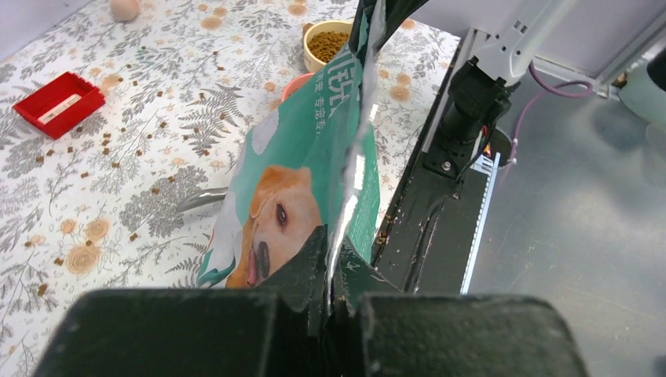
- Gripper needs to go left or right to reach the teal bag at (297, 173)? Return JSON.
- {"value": "left"}
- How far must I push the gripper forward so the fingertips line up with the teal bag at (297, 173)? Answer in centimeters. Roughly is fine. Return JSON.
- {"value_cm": 5}
